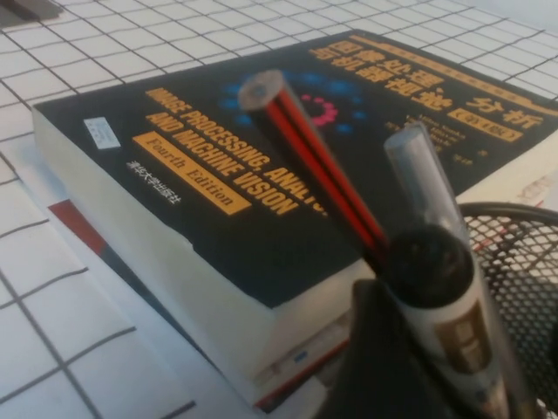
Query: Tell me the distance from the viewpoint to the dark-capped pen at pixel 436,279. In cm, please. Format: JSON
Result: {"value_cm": 9.3}
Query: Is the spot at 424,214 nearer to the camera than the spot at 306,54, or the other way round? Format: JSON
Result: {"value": "spot at 424,214"}
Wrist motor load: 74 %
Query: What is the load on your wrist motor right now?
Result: My wrist motor load is 74 %.
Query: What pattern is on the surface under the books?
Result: It is white with a grid of dark lines.
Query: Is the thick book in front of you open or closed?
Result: It is closed.
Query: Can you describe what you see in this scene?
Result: A thick black book titled Image Processing, Analysis and Machine Vision lies on top of other books or papers on a white surface with dark grid lines. In the blurry foreground there is a red and black striped pencil, a clear-looking pen and a marker with a black cap. Part of a black mesh container is visible at the right.
